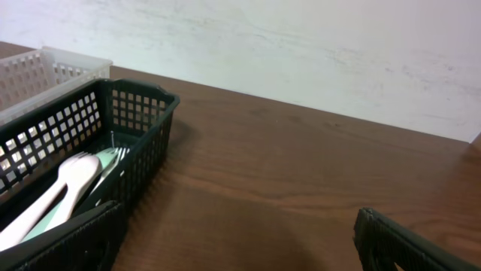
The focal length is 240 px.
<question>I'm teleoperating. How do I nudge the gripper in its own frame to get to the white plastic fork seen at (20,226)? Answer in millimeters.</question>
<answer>left: 204 mm; down: 101 mm; forward: 97 mm</answer>
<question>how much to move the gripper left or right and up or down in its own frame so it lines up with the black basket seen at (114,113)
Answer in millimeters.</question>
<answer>left: 187 mm; down: 51 mm</answer>
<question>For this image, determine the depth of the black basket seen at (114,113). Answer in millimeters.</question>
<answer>approx. 365 mm</answer>
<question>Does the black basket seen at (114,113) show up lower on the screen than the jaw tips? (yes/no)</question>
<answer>no</answer>
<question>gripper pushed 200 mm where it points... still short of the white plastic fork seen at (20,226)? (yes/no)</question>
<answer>no</answer>
